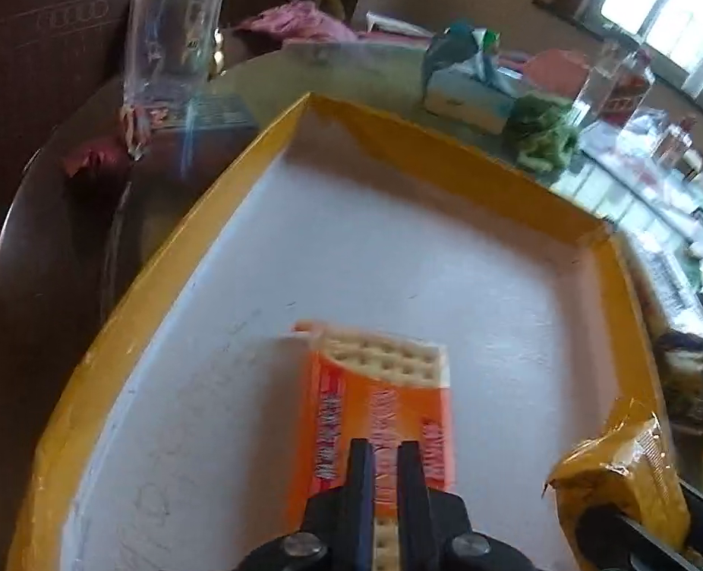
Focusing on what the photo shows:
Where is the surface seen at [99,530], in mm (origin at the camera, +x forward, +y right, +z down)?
(122, -84, 77)

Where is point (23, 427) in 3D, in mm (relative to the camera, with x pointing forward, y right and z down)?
(166, -149, 59)

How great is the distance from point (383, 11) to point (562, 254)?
70.76 inches

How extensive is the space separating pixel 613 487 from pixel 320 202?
21.4cm

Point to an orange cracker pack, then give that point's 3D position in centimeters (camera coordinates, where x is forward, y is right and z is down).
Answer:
(378, 407), at (16.6, 1.0, 4.4)

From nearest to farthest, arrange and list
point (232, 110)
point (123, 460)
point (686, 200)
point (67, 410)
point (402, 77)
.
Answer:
1. point (67, 410)
2. point (123, 460)
3. point (232, 110)
4. point (402, 77)
5. point (686, 200)

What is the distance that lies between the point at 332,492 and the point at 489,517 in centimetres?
10.6

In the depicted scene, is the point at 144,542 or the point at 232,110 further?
the point at 232,110

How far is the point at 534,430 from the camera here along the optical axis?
0.671 feet

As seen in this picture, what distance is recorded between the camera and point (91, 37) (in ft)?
2.951

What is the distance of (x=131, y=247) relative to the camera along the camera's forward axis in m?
0.224

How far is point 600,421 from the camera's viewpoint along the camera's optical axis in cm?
22.0

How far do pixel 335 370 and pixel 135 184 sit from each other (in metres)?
0.176

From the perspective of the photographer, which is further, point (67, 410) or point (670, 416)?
point (670, 416)

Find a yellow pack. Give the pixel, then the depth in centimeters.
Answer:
[625,464], 11.2 centimeters

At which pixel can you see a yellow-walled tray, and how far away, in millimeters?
(146,304), 159 millimeters

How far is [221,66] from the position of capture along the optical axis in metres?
0.432

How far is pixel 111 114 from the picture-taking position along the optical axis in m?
0.348

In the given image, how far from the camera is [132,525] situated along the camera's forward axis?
128mm

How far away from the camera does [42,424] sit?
17.0cm
